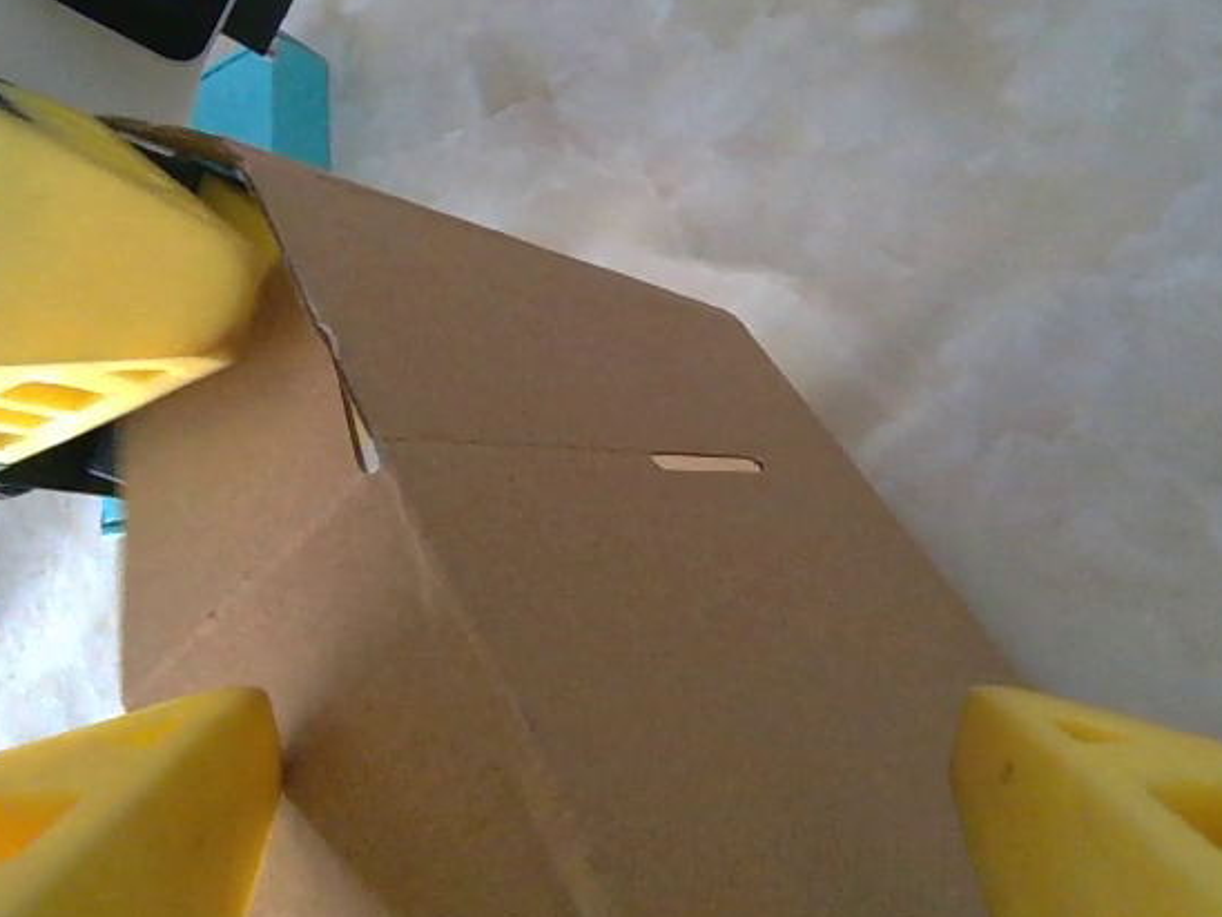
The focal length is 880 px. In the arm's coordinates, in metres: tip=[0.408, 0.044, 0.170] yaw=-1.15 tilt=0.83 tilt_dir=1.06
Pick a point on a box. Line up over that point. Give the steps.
Box: at (603, 650)
Spot straight below the gripper: (617, 733)
Gap right in the picture ≈ 0.001 m
Gap up in the picture ≈ 0.009 m
Picture right, in the arm's axes = (cos(yaw), sin(yaw)) = (cos(-1.15), sin(-1.15)) = (0.408, -0.913)
Picture up, in the arm's axes = (-sin(yaw), cos(yaw)) = (0.913, 0.408)
Move = gap right × picture right + gap up × picture up = 0.001 × (0.408, -0.913) + 0.009 × (0.913, 0.408) = (0.009, 0.003) m
New position = tip + move = (0.408, 0.044) + (0.009, 0.003) = (0.417, 0.047) m
Distance to move = √(0.009² + 0.003²) = 0.009 m
Lined up before moving (within 0.02 m)? 0.009 < 0.02, so yes
